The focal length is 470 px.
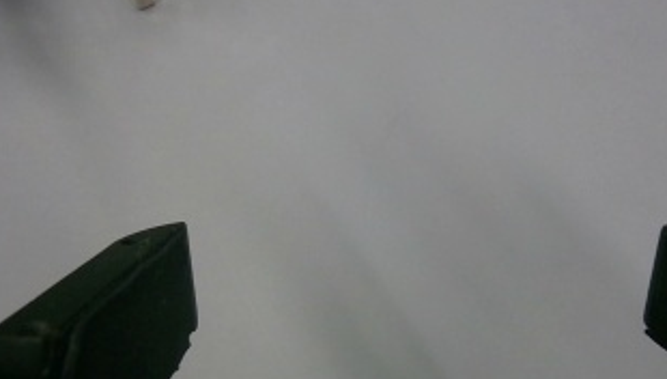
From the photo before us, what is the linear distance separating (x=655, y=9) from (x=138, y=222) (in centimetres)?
30.2

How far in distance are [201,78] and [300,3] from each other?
0.241 ft

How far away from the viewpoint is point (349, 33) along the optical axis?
268mm

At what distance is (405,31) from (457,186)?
100 mm

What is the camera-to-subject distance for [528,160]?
0.730 ft

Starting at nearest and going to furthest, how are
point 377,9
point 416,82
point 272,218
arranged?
point 272,218
point 416,82
point 377,9

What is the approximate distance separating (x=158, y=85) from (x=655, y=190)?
0.260 metres

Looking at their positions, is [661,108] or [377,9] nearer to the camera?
[661,108]

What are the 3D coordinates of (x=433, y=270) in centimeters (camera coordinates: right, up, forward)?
(4.5, -3.6, 20.4)

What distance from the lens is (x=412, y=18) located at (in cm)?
26.9

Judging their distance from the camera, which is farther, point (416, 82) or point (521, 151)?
point (416, 82)

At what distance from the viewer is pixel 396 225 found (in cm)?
21.5

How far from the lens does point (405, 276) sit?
0.670ft

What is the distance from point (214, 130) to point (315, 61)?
0.066 metres

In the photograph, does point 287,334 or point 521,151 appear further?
point 521,151

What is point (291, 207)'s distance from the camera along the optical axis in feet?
0.738

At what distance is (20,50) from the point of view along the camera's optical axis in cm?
28.5

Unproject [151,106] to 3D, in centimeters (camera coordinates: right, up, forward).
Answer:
(-9.5, 4.3, 25.9)

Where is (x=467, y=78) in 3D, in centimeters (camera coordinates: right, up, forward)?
(7.2, 5.9, 24.7)

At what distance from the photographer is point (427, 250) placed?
0.684 feet

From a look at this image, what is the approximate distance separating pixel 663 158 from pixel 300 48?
0.649ft

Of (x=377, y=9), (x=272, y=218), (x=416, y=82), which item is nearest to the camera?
(x=272, y=218)

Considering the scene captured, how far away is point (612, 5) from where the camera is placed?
26.0cm
